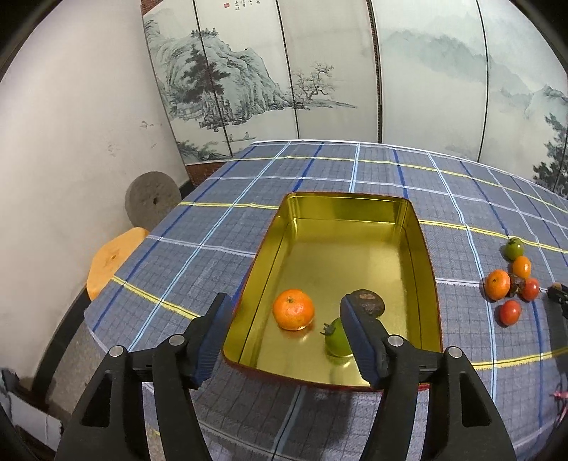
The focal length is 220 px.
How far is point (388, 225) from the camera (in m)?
0.293
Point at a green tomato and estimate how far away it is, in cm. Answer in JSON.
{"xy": [337, 338], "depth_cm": 16.5}
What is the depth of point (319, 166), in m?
0.465
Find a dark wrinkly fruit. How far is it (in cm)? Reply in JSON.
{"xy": [369, 301], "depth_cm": 18.7}
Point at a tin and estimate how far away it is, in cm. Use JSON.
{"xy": [427, 261], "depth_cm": 18.3}
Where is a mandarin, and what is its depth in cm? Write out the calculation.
Position in the image: (293, 309)
Endpoints: (286, 290), (300, 330)
Apparent size = sqrt((300 - 286)**2 + (330 - 290)**2) = 42 px
Actual size ~ 4.0 cm
Distance = focal length * actual size / apparent size = 220 * 4.0 / 42 = 21.0 cm
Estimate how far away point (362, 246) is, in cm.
27.4
